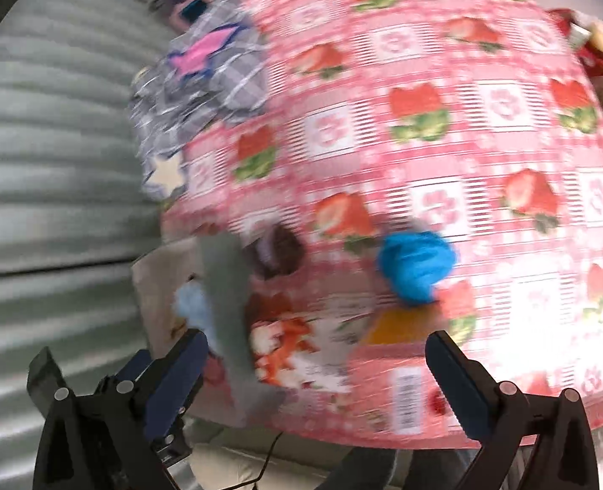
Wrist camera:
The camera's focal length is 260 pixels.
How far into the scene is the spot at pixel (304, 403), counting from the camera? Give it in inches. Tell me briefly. Its depth is about 14.1 in.
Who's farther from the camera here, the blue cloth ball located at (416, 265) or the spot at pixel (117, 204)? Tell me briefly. The spot at pixel (117, 204), it's more distant.
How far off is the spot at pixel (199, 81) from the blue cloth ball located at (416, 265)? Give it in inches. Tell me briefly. Roughly 16.4 in.
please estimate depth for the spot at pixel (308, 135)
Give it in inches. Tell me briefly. 13.5 in.
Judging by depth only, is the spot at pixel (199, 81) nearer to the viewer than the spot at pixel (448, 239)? No
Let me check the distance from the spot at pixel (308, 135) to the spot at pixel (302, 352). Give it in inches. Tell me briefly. Close to 11.1 in.
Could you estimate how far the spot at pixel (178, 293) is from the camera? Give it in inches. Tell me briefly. 13.2 in.
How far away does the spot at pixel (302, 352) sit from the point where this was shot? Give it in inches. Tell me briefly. 11.1 in.
